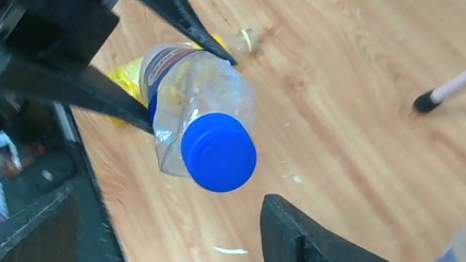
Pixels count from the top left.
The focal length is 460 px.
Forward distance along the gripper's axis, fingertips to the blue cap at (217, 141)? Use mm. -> 37mm
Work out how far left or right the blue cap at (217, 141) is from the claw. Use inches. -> right: 0.7in
